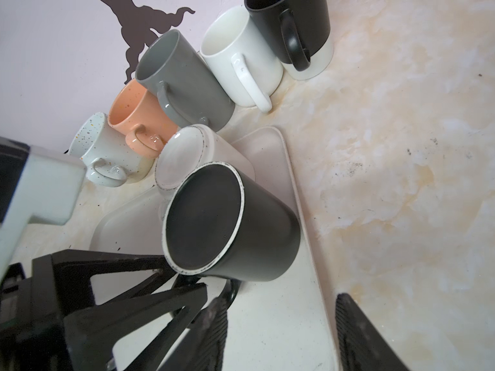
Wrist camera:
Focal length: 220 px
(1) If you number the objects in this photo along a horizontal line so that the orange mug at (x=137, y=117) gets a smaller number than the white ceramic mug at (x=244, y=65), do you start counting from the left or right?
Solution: left
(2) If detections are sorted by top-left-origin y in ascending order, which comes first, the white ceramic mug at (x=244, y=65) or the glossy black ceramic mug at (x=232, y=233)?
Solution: the white ceramic mug
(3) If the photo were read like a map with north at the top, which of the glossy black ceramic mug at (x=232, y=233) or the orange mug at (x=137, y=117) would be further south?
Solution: the glossy black ceramic mug
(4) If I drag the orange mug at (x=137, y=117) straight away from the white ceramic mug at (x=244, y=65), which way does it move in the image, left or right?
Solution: left
